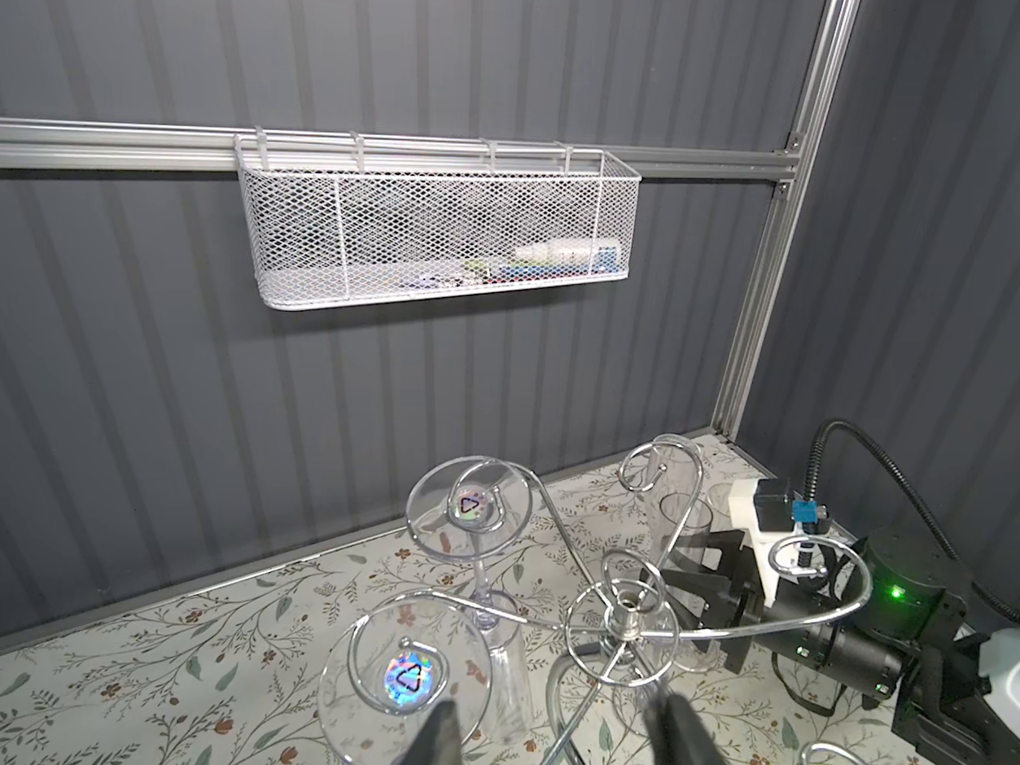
[request] What is the real-world size of the white basket @ column 386, row 218 at its longest? Say it as you would aloud.
[reply] Forty centimetres
